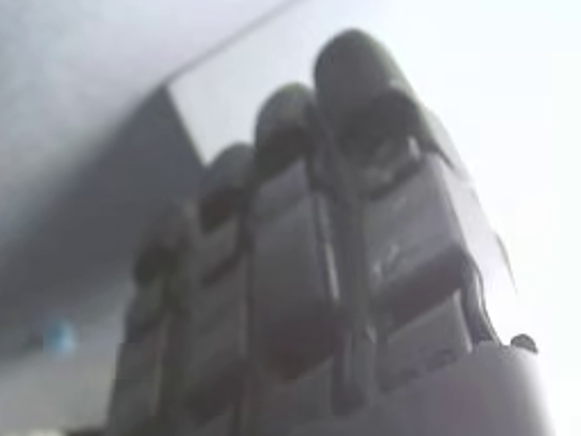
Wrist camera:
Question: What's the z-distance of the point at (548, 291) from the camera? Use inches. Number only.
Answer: 8.8

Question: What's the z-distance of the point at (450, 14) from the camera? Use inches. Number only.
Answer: 9.9

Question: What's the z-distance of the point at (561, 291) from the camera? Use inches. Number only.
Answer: 8.8

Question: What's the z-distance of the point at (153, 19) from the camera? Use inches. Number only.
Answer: 9.2

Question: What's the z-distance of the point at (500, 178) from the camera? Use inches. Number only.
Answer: 9.2

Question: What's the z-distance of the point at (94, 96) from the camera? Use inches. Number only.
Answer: 10.0

